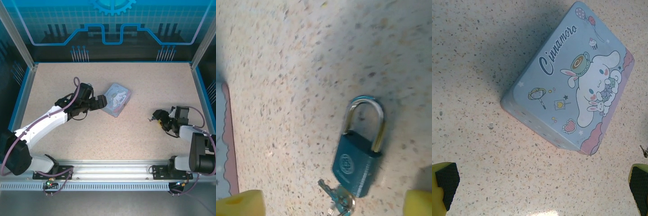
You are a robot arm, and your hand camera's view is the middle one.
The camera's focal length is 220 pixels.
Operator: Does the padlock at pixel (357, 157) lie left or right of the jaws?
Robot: Right, as far as I can tell.
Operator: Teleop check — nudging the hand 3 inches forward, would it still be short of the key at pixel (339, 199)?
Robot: no
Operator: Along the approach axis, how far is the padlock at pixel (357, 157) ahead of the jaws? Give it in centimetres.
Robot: Roughly 1.5 centimetres.
